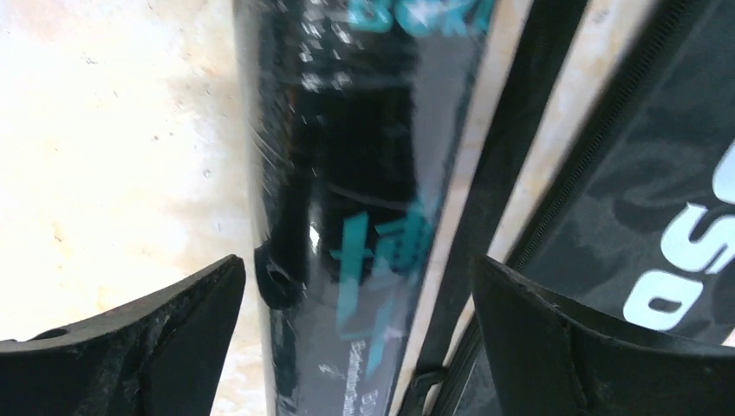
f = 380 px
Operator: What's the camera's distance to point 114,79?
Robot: 12.8 cm
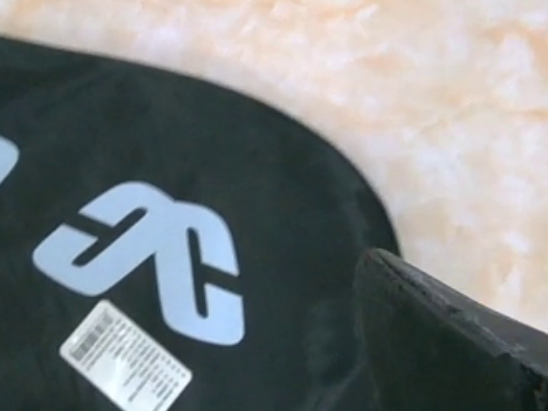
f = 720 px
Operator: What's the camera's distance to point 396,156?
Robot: 44.5 cm
